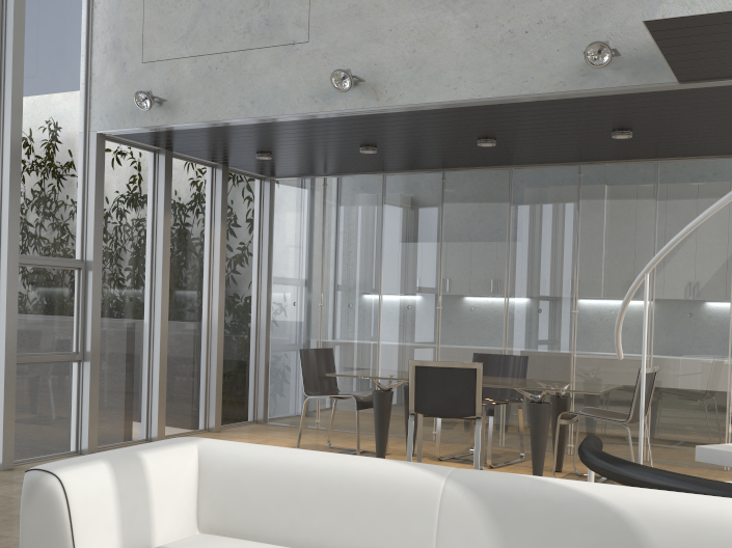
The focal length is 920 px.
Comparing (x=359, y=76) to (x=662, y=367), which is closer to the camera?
(x=359, y=76)

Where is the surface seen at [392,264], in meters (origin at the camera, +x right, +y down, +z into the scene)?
(0.27, -0.10, 9.43)

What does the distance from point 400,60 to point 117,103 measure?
2.51 meters

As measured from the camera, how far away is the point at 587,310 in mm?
8530

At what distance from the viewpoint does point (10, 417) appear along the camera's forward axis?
6772 mm

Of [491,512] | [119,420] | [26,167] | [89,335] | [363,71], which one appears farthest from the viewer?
[119,420]

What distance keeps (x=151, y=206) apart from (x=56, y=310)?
1.52 m

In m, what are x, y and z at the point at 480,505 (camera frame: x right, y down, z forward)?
(0.39, 0.80, 3.15)

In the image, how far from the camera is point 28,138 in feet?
23.3

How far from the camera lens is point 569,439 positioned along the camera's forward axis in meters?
8.52

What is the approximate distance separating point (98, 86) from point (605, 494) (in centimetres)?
595

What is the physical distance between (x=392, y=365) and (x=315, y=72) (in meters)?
3.63

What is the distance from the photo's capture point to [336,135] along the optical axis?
298 inches

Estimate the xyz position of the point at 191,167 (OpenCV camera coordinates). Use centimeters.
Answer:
(-170, -104, 899)

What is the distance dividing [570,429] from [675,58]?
4280 mm

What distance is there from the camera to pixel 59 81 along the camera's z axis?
740 centimetres

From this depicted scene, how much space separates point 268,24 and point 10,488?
3.80 metres

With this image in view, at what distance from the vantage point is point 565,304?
8612mm

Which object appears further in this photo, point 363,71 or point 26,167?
point 26,167

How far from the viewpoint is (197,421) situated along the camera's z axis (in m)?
9.09

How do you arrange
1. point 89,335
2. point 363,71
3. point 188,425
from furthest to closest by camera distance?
point 188,425
point 89,335
point 363,71

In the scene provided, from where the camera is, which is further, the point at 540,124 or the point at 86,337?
the point at 86,337

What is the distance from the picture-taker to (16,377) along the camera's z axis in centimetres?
697
